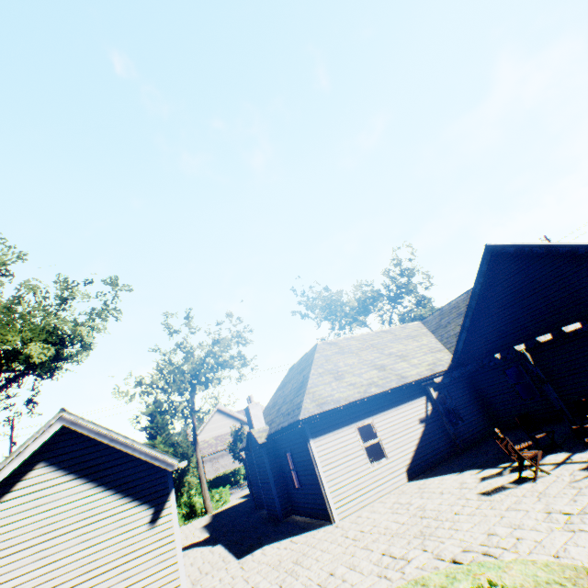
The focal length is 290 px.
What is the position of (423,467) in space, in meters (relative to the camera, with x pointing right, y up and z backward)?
(5.38, -7.21, -12.24)

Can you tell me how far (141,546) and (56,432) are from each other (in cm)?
404

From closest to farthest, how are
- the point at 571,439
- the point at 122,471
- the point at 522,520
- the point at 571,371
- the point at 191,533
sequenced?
the point at 522,520, the point at 122,471, the point at 571,439, the point at 571,371, the point at 191,533

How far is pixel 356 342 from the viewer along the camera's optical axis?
19625 mm

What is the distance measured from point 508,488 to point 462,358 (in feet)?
29.9

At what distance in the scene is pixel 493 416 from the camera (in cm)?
1484

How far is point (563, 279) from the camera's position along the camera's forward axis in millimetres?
11898

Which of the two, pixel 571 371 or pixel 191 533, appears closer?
pixel 571 371

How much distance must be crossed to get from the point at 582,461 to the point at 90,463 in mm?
13492

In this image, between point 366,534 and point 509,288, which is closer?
point 366,534

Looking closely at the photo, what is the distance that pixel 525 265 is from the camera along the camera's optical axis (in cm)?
1302

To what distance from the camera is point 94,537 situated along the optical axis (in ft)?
25.7

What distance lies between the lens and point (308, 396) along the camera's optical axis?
12.8m

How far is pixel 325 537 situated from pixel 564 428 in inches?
382

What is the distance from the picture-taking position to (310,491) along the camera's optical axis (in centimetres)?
1152

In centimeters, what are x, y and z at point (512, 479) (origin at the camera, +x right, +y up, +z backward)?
(611, -518, -823)

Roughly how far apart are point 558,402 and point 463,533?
6.42 meters

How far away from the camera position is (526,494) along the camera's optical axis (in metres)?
7.02

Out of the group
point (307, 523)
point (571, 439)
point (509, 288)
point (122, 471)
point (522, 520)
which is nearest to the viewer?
point (522, 520)

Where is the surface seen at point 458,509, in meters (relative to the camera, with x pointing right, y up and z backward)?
(4.25, -5.55, -7.58)

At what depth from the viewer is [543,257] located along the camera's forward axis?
40.7ft

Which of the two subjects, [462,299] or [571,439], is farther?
[462,299]

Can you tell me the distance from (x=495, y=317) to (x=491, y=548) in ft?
37.2
